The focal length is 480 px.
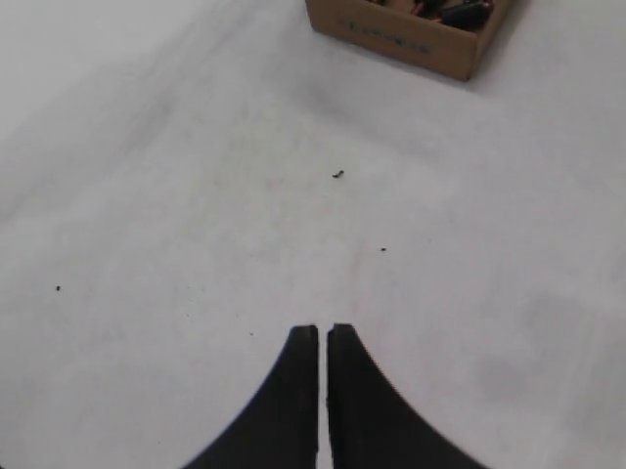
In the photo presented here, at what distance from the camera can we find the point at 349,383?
0.088m

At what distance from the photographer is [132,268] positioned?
1.222ft

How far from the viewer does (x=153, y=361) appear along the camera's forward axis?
34.4 cm

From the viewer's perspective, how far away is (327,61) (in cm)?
41.6

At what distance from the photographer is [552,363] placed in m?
0.309

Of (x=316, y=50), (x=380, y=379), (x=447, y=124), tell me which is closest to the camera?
(x=380, y=379)

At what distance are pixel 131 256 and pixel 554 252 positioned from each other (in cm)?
31.2

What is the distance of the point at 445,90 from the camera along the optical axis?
390 millimetres

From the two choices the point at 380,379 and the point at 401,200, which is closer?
the point at 380,379

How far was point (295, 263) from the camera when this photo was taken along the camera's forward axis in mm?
356

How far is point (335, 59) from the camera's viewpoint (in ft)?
1.364

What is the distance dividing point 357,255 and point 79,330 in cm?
21.4

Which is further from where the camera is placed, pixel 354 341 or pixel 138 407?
pixel 138 407

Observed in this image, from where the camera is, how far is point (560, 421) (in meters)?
0.297

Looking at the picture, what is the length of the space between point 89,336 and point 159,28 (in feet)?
0.933

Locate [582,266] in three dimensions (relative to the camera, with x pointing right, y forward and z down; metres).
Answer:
(0.177, 0.327, 0.036)

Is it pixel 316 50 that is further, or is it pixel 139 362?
pixel 316 50

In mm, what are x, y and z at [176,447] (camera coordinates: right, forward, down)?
(-97, 321, 156)

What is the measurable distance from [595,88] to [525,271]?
0.520 feet

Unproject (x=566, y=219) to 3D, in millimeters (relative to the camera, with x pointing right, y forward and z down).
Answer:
(173, 340, 4)

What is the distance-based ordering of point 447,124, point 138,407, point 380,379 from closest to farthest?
point 380,379, point 138,407, point 447,124

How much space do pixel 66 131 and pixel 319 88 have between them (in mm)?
228

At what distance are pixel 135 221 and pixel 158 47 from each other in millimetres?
172
